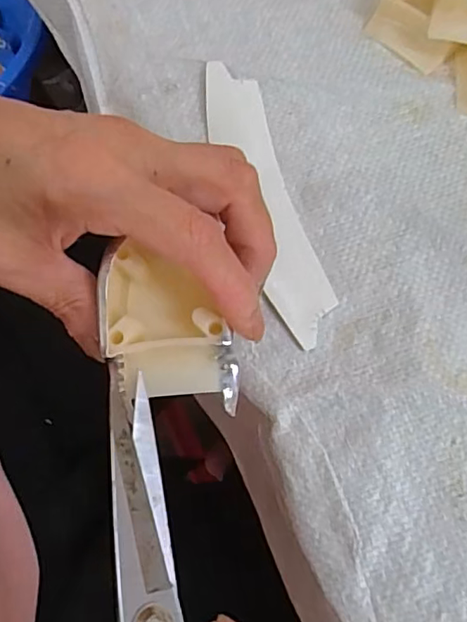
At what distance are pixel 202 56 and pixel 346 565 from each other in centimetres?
25.9

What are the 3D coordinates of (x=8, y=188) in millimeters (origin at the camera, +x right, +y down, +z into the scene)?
(-69, -37, 162)

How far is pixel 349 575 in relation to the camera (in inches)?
9.16

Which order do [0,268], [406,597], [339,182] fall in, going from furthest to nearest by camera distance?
[339,182]
[406,597]
[0,268]

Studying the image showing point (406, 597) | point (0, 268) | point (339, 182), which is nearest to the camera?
point (0, 268)

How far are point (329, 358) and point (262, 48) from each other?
0.566 ft

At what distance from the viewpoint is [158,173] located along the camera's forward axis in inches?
6.87

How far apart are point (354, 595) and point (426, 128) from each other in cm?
22.5

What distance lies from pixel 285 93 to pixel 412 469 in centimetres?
19.8

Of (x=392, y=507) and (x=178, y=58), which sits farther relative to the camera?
(x=178, y=58)

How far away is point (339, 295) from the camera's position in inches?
10.25

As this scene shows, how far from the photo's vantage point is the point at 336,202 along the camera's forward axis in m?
0.27

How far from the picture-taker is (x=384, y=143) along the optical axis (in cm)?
28.1

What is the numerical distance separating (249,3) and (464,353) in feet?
0.73

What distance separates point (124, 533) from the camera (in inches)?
6.48

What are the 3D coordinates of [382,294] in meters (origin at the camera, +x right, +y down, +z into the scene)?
(0.071, -0.008, 0.260)

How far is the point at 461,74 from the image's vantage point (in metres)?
0.28

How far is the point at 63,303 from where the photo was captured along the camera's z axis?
0.19 meters

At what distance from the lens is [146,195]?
6.42 inches

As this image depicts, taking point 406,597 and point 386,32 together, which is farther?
point 386,32

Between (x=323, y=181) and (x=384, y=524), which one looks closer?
(x=384, y=524)

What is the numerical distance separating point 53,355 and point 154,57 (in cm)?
20.3

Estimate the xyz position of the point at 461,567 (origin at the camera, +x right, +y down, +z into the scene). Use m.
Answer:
(0.094, 0.105, 0.232)
